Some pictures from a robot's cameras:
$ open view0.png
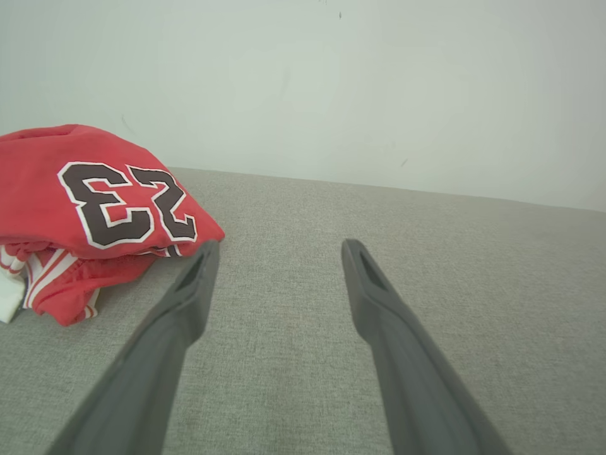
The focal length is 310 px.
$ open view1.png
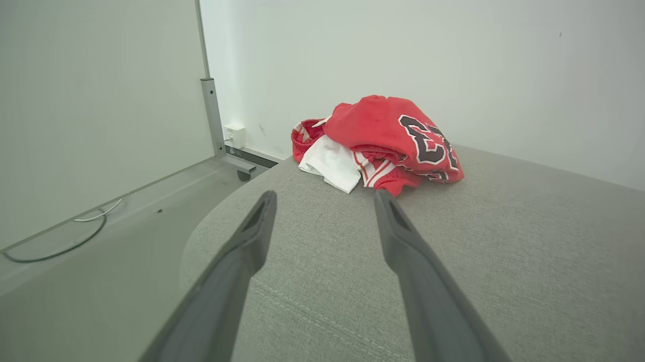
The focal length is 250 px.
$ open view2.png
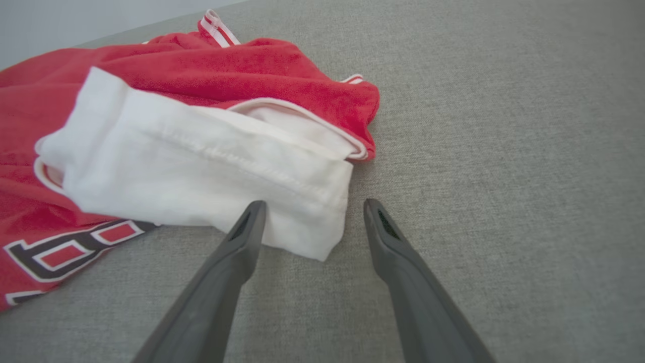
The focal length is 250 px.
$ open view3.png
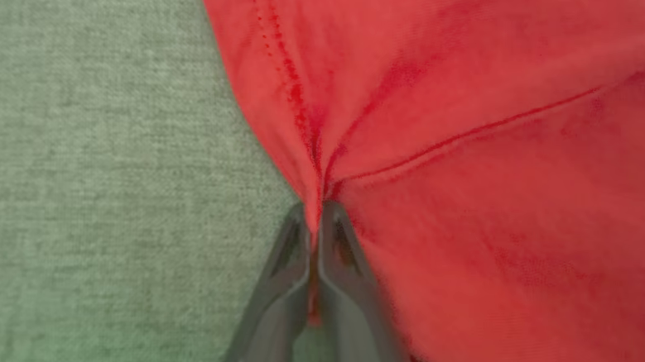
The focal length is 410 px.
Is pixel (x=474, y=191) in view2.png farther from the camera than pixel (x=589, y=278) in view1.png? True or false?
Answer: false
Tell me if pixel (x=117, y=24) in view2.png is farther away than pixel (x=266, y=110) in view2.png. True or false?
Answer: true
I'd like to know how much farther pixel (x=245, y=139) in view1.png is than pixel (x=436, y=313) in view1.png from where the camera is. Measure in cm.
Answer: 103.9
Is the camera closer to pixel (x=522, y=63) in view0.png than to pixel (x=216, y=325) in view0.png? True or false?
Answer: false
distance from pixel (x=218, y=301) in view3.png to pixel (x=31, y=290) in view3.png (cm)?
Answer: 4.8
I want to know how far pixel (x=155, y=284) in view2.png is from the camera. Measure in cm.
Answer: 11.7
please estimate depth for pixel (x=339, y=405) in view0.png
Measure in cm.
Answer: 18.9
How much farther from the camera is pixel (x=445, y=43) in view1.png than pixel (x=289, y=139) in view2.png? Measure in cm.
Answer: 50.8
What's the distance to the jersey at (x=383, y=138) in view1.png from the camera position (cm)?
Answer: 28.9
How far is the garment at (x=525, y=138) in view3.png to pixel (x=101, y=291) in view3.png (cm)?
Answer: 12.1
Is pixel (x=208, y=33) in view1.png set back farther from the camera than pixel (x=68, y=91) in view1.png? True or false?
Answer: true
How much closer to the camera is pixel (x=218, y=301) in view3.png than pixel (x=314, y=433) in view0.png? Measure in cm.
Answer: 7.0
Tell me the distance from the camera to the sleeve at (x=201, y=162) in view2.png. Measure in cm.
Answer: 10.0
